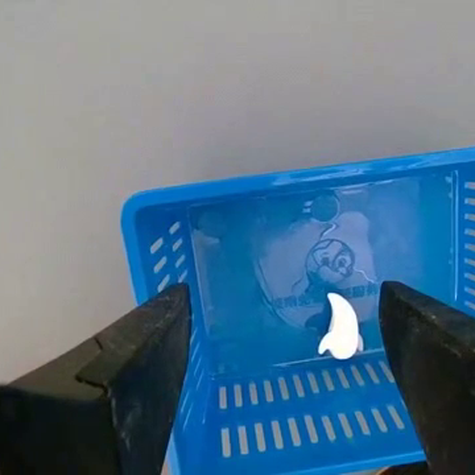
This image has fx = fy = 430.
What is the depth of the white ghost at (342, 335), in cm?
20.4
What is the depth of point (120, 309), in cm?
19.5
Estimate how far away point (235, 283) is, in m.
0.196
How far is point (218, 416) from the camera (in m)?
0.186
